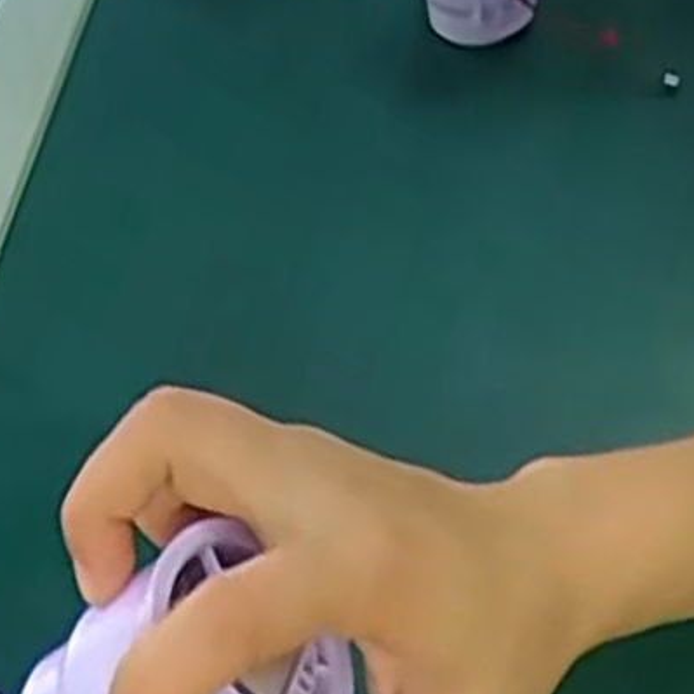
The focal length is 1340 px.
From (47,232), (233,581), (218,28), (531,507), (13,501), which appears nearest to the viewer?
(233,581)

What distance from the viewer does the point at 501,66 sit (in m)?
0.527

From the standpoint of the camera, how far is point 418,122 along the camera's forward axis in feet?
1.728

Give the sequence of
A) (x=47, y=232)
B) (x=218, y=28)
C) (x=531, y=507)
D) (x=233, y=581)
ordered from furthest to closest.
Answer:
(x=218, y=28) → (x=47, y=232) → (x=531, y=507) → (x=233, y=581)

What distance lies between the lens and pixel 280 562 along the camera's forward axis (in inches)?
10.07

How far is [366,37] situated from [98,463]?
1.057 feet

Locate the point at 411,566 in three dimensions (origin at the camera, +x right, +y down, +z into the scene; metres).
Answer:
(0.013, 0.044, 0.274)

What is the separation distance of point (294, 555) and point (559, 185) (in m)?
0.285

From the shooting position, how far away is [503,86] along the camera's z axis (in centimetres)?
52.3

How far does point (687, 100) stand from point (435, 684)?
30.1 centimetres

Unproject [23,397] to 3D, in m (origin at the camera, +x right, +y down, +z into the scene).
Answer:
(-0.109, 0.017, 0.455)

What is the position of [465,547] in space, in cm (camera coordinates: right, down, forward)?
(2.6, 4.3, 29.1)

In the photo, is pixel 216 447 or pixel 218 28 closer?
pixel 216 447

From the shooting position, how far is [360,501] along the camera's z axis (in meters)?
0.282

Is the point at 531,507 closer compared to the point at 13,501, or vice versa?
the point at 531,507

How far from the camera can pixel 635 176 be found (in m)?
0.504

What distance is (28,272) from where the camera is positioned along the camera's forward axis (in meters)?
0.478

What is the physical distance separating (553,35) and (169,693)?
0.351m

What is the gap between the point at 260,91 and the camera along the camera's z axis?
544 millimetres

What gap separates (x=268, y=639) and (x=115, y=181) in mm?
299

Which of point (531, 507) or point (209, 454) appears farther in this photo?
point (531, 507)

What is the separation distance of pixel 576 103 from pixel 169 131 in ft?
0.528

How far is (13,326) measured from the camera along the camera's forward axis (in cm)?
46.6
